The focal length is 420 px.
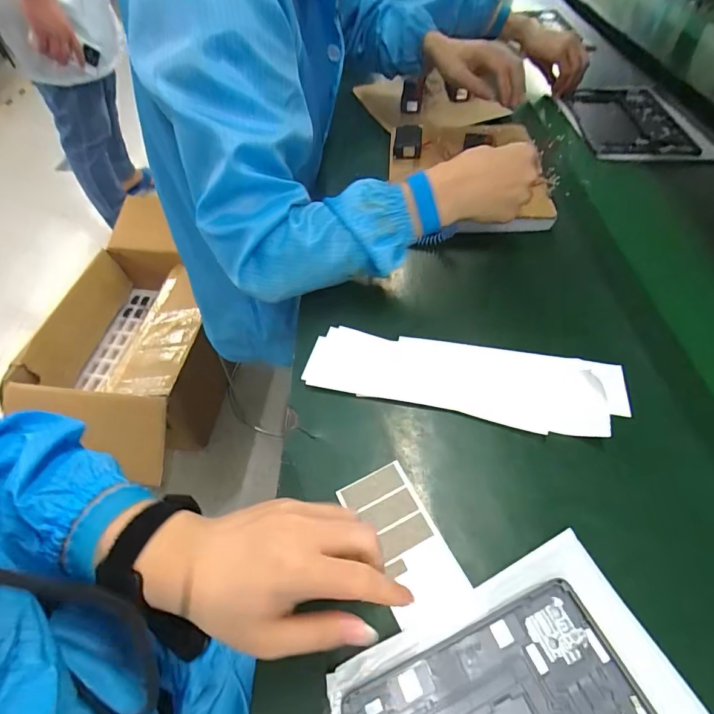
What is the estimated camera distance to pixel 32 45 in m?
1.191

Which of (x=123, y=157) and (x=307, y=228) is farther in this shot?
(x=123, y=157)

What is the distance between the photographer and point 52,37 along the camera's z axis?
114.3 cm

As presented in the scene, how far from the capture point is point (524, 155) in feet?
1.347

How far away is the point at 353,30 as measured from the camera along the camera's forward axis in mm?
654

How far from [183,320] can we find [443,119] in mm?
787

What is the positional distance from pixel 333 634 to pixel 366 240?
0.325 meters

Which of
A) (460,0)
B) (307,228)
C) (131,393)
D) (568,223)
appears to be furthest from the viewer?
(131,393)

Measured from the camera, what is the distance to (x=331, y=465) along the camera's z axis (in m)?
0.356

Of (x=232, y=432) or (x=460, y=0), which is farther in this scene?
(x=232, y=432)

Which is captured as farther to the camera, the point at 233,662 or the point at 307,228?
the point at 307,228

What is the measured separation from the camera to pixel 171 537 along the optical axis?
10.08 inches

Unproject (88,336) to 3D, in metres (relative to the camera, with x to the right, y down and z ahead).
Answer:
(-0.803, -0.061, 1.253)

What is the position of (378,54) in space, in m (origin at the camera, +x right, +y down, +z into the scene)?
(0.037, -0.514, 0.712)

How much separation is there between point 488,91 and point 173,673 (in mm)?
789

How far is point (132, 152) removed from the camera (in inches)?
76.17

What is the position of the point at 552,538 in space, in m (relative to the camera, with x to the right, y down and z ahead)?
(0.143, 0.133, 0.306)

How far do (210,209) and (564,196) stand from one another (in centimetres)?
42.8

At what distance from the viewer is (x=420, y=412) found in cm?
38.3

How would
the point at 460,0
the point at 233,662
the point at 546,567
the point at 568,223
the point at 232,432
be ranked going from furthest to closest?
the point at 232,432
the point at 460,0
the point at 568,223
the point at 233,662
the point at 546,567

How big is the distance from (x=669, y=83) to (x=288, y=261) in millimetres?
1382

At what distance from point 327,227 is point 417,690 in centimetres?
37.1

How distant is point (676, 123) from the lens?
0.696 metres
